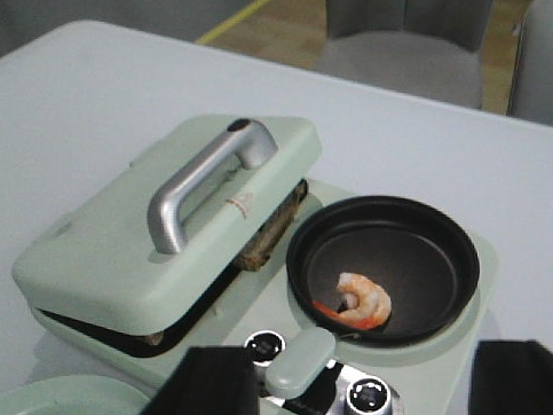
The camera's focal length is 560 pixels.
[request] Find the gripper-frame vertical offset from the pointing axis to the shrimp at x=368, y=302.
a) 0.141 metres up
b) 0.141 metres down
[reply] b
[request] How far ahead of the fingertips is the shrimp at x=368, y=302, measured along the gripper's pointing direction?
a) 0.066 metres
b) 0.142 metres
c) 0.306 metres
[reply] c
